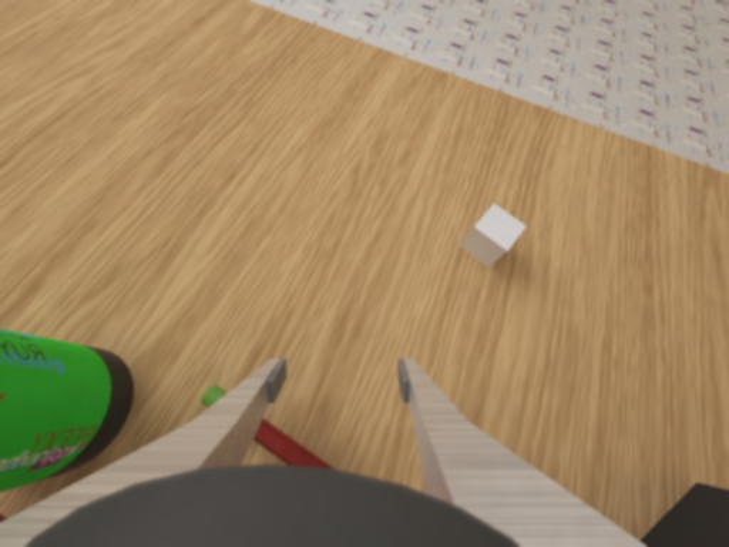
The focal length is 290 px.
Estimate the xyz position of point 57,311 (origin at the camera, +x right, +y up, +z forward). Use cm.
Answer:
(-15.1, -1.9, 14.2)

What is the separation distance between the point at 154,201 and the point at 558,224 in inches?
9.95

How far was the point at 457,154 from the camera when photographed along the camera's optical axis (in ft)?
0.677

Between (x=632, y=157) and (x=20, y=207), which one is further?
(x=632, y=157)

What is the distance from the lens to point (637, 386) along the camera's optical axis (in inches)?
6.04

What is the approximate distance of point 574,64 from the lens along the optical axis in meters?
1.506

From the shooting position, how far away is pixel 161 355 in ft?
0.455

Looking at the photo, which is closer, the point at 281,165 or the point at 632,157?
the point at 281,165

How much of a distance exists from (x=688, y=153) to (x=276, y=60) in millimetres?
1930

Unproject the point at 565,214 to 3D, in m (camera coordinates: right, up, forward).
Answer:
(0.135, 0.040, 0.194)

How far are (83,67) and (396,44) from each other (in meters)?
1.618

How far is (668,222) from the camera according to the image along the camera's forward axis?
0.654ft

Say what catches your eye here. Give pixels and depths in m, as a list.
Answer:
- block (493, 235): 0.156 m

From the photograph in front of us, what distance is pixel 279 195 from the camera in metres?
0.179

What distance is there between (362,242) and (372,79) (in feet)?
0.486

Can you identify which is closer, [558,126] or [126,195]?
[126,195]

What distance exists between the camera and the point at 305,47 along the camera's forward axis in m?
0.237

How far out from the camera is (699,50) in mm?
1672
